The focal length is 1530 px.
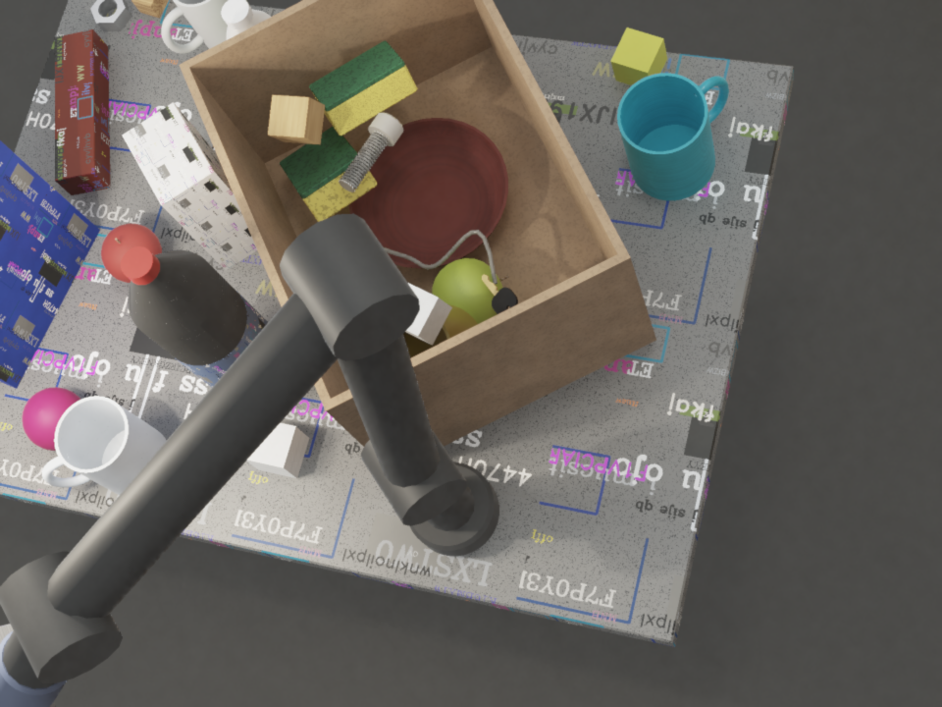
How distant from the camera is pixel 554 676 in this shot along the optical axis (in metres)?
2.192

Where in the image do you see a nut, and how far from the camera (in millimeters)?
(112,21), 1787 millimeters

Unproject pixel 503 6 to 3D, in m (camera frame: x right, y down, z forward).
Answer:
(0.055, -0.582, 2.567)

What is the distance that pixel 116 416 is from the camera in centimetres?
159.3

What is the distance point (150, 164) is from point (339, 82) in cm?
20.6

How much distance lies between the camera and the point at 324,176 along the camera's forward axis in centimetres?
154.9

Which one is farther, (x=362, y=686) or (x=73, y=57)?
(x=362, y=686)

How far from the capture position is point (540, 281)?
1583 millimetres

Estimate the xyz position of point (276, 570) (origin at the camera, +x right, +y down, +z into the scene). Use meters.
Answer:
(-0.297, 0.330, 2.335)

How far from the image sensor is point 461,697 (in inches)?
87.06

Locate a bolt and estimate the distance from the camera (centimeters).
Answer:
(379, 138), 153.7 centimeters

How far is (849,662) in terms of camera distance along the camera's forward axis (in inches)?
83.10

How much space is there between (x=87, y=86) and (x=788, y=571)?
115.8cm

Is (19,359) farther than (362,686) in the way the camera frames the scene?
No

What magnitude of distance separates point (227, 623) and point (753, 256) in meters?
1.137

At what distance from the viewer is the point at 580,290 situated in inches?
53.21

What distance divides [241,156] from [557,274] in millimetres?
344

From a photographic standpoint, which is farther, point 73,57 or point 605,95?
point 73,57

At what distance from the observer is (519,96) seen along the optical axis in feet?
5.396
